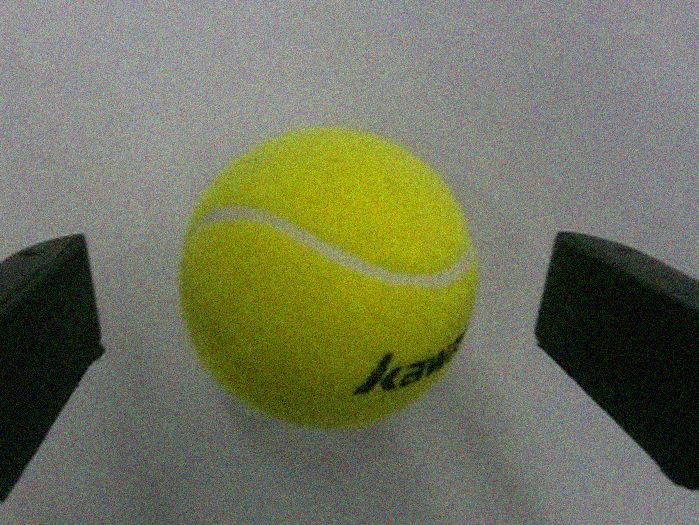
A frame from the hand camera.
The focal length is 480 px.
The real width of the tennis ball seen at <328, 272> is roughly 5.9 cm.
